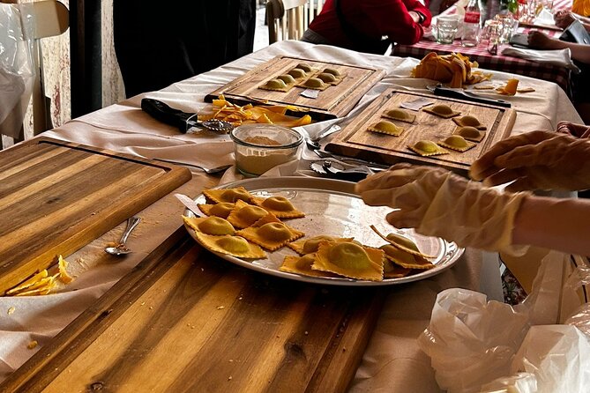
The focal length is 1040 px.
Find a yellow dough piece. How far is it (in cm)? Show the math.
Pixel: (350, 261)
Opposite edges: (316, 255), (383, 266)
Apparent size = sqrt((383 - 316)^2 + (266 - 255)^2) = 68 px
Actual size ≈ 7.8 cm
Depth = focal length * actual size / apparent size = 1040 * 7.8 / 68 = 119.3 cm
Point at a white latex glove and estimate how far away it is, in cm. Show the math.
Pixel: (444, 204)
Opposite edges: (357, 183), (512, 226)
Apparent size = sqrt((512 - 357)^2 + (226 - 183)^2) = 161 px
Actual size ≈ 17.2 cm
Depth = focal length * actual size / apparent size = 1040 * 17.2 / 161 = 111.1 cm
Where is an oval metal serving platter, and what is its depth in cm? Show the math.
Pixel: (335, 221)
Opposite edges: (200, 195), (459, 255)
Apparent size = sqrt((459 - 200)^2 + (255 - 195)^2) = 266 px
Actual size ≈ 34.7 cm
Depth = focal length * actual size / apparent size = 1040 * 34.7 / 266 = 135.7 cm
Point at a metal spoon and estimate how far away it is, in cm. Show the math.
Pixel: (199, 166)
Opposite edges: (152, 159), (232, 166)
Apparent size = sqrt((232 - 152)^2 + (166 - 159)^2) = 80 px
Actual size ≈ 11.5 cm
Depth = focal length * actual size / apparent size = 1040 * 11.5 / 80 = 149.5 cm
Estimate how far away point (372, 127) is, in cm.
163.5
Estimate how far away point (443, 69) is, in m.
1.979
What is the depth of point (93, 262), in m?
1.231
